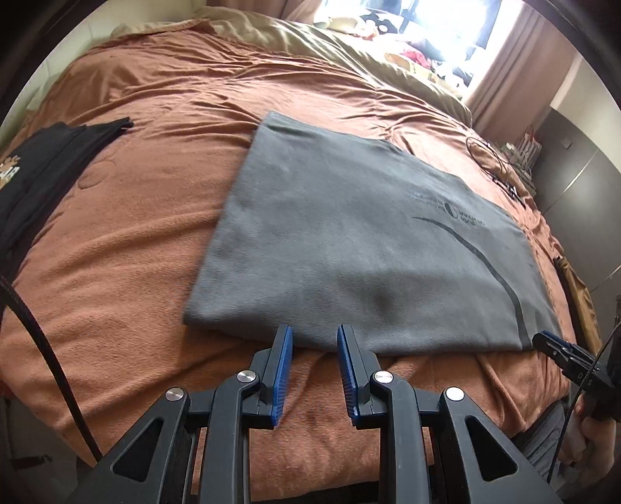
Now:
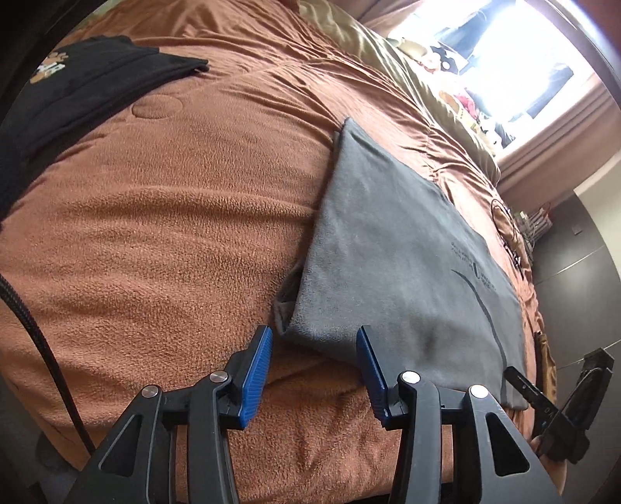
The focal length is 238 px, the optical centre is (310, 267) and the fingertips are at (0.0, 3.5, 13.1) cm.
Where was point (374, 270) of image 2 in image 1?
[291, 243]
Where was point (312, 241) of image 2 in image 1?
[213, 237]
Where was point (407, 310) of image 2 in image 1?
[334, 272]
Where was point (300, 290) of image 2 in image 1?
[196, 281]
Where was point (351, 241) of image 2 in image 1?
[261, 223]
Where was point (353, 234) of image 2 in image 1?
[264, 216]
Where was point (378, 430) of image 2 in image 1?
[331, 410]
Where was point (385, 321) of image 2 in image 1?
[297, 289]
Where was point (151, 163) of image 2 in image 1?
[95, 221]
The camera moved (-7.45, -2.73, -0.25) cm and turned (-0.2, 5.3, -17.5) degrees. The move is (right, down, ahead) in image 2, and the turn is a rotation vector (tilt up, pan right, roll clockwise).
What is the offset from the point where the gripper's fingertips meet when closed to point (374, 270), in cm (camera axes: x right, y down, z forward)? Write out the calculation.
Match in image 1: (291, 243)
Lens distortion: small
With the camera's turn undone = (291, 243) rotated by (0.2, -5.3, 17.5) degrees = (277, 234)
Disparity in x = 277 − 374 = -97 px
Pixels from centre = 277 − 310 = -33 px
Depth = (focal length × move right − pixels from centre × move ahead) / disparity = (238 × (-7.45) − (-33) × (-0.25)) / (-97) = (-1773.1 − 8.25) / (-97) = -1781.35 / (-97) = 18.4 cm
Right of the camera ≈ 5.1 cm
Down from the camera ≈ 0.2 cm
From the fingertips = (right, down, depth) − fingertips = (5.1, 0.2, 18.4) − (0.0, 3.5, 13.1) = (5.1, -3.3, 5.3) cm
Is that point where the fingertips would close? no
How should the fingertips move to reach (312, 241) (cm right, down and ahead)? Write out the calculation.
Match in image 1: (213, 237)
Lens distortion: small
With the camera's turn undone = (213, 237) rotated by (0.2, -5.3, 17.5) degrees = (201, 203)
Disparity in x = 201 − 312 = -111 px
Pixels from centre = 201 − 310 = -109 px
Depth = (focal length × move right − pixels from centre × move ahead) / disparity = (238 × (-7.45) − (-109) × (-0.25)) / (-111) = (-1773.1 − 27.25) / (-111) = -1800.35 / (-111) = 16.2 cm
Right of the camera = (x − centre x) × depth / focal length = (312 − 310) × 16.2 / 238 = 0.1 cm
Down from the camera = (y − centre y) × depth / focal length = (241 − 267) × 16.2 / 238 = -1.8 cm
From the fingertips = (right, down, depth) − fingertips = (0.1, -1.8, 16.2) − (0.0, 3.5, 13.1) = (0.1, -5.3, 3.1) cm
Is that point where the fingertips would close? no
